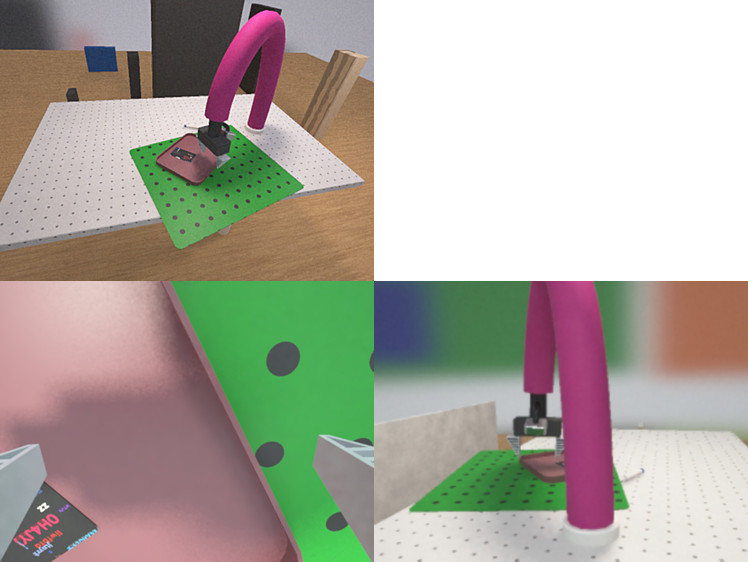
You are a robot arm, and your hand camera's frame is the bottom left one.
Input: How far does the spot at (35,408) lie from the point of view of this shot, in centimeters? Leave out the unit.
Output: 11.0
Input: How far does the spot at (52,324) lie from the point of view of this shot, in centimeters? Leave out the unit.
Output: 9.8
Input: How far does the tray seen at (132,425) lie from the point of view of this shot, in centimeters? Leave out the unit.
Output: 11.6
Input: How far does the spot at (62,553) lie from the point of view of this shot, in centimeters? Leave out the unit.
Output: 14.0
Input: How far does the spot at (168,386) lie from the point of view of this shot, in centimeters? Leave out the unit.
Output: 11.1
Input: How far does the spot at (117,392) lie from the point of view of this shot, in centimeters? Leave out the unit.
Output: 11.0
